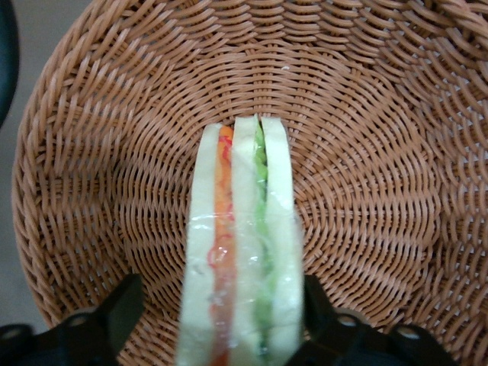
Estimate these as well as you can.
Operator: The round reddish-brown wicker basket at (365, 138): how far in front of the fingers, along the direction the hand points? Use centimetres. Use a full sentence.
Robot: The fingertips would come level with the round reddish-brown wicker basket at (365, 138) after a forward move of 3.6 cm.
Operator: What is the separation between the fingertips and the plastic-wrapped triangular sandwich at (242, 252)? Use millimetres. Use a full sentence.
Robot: The plastic-wrapped triangular sandwich at (242, 252) is located 42 mm from the end effector's fingertips.
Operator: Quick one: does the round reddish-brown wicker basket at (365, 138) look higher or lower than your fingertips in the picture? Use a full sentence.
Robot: The round reddish-brown wicker basket at (365, 138) is higher in the picture.
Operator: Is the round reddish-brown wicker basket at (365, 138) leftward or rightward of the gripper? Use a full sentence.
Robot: In the photo, the round reddish-brown wicker basket at (365, 138) is found to the right of the gripper.
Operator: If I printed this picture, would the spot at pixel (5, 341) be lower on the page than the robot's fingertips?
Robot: Yes.
